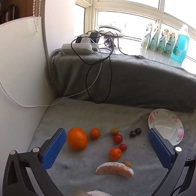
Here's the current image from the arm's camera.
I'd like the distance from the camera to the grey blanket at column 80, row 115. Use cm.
Somewhere near 38.4 cm.

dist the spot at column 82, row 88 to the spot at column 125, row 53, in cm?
About 27.7 cm apart.

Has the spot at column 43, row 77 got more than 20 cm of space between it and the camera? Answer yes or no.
Yes

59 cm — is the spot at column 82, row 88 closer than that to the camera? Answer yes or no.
Yes

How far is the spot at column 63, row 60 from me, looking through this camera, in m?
I'd say 0.346 m.

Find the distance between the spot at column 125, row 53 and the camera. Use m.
Estimated at 0.446 m.

